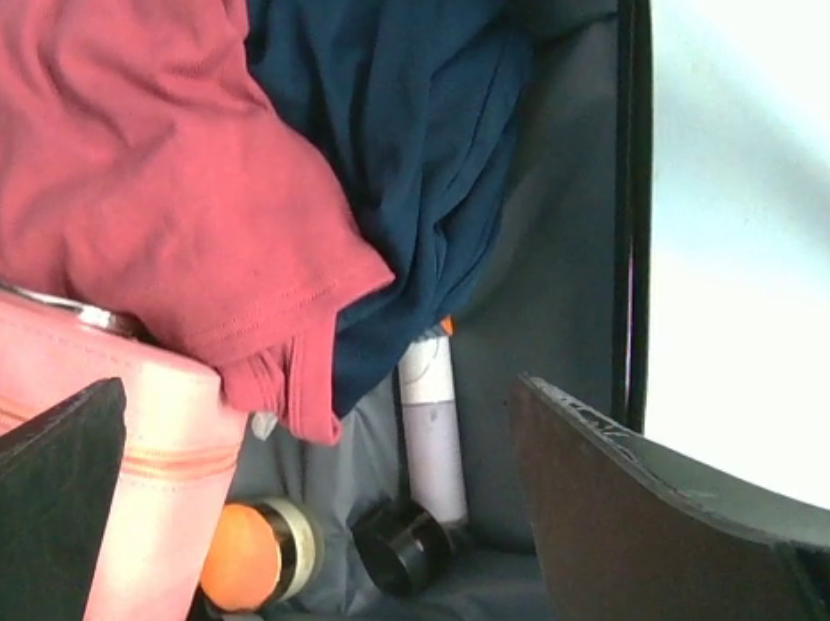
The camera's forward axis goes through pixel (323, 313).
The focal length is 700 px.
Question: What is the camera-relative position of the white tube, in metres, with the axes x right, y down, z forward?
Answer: (0.060, 0.059, 0.388)

